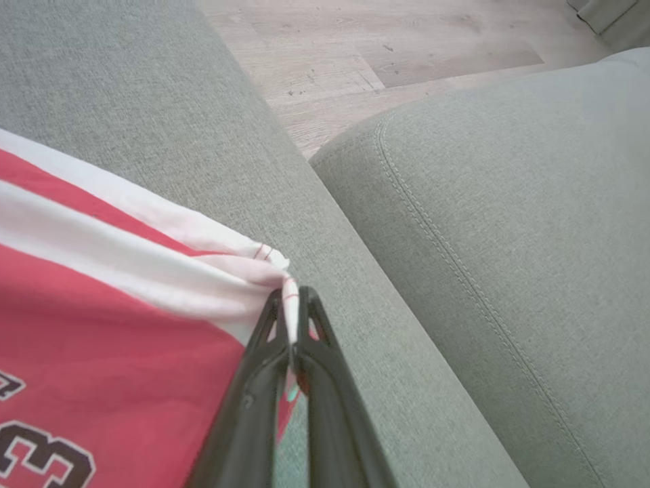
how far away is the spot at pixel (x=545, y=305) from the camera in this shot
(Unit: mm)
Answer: 307mm
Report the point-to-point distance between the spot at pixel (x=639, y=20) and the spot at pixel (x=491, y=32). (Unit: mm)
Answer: 1678mm
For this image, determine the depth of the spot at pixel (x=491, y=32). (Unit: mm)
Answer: 1584mm
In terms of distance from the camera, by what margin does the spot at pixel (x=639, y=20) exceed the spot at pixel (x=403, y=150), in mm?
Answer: 2060mm
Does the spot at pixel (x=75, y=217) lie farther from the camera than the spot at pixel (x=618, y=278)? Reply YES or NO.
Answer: NO
